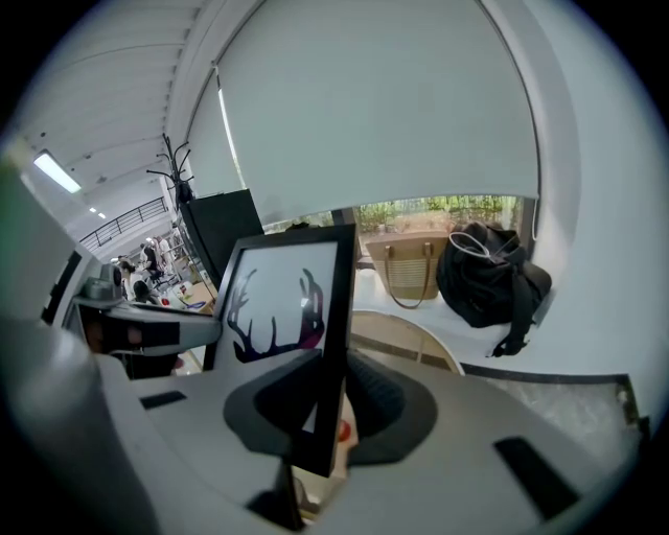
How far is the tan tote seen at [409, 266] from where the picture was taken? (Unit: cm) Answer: 57.0
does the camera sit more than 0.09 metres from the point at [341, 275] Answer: Yes
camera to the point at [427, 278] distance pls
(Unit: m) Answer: 0.546
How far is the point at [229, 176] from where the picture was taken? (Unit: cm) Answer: 118.7
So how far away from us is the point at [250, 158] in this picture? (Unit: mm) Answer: 936
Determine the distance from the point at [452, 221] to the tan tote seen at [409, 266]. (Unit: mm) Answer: 513
